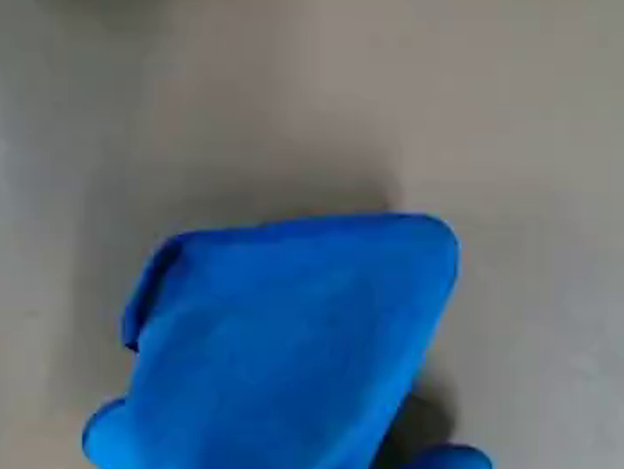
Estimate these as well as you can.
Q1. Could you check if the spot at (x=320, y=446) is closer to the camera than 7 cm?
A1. No.

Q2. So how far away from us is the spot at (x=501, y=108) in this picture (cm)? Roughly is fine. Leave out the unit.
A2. 25

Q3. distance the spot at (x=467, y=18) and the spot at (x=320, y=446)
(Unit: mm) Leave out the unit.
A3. 164

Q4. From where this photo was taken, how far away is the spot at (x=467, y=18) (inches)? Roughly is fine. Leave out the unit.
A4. 10

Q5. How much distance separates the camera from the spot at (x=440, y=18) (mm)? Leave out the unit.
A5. 253

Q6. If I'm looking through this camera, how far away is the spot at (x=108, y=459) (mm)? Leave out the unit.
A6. 211

